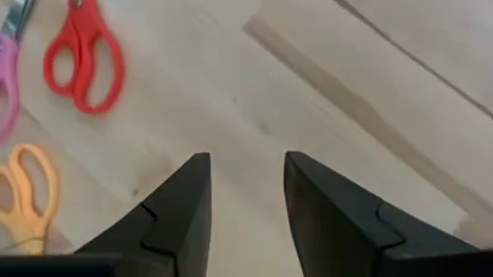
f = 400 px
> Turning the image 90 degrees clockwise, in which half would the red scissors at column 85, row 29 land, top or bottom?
top
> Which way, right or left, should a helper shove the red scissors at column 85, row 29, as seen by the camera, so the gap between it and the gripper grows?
left
